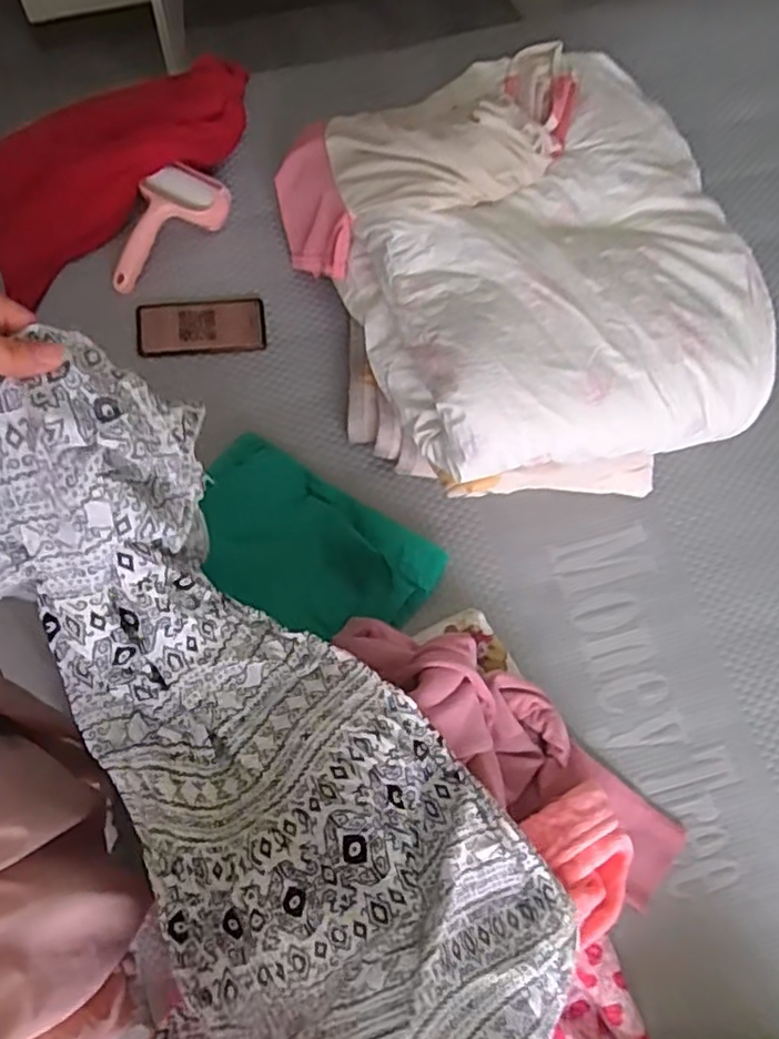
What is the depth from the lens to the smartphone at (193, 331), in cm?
92.1
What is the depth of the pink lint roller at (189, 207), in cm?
93.7
